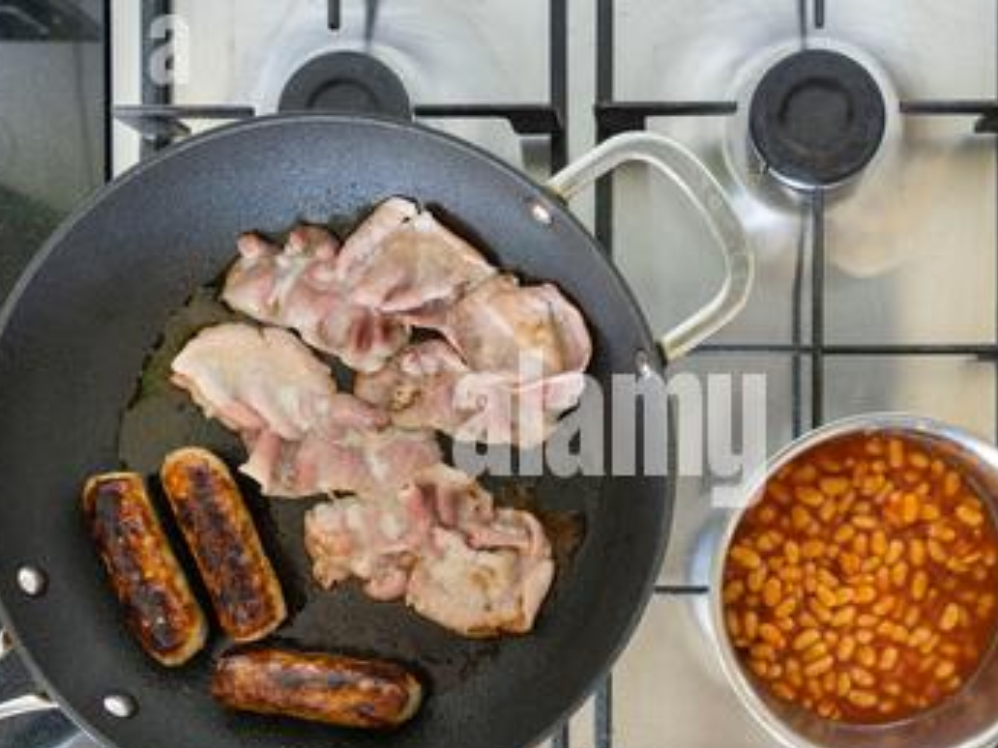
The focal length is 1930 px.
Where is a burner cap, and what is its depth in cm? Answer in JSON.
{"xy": [816, 120], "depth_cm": 93.6}
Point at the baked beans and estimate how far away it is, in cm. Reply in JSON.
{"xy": [865, 581], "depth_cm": 94.6}
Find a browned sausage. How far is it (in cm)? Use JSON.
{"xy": [317, 688], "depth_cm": 97.1}
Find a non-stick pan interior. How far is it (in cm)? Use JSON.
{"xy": [97, 384], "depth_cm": 101.5}
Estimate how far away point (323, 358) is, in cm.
102.4
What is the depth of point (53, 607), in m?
0.994
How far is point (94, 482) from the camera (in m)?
0.991
